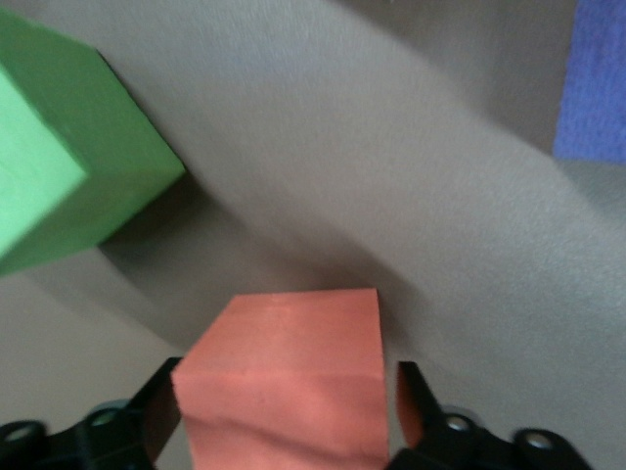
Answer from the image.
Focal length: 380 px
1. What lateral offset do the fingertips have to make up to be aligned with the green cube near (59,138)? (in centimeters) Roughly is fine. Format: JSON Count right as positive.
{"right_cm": -6}
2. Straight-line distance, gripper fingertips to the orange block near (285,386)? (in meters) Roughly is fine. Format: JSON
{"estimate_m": 0.07}
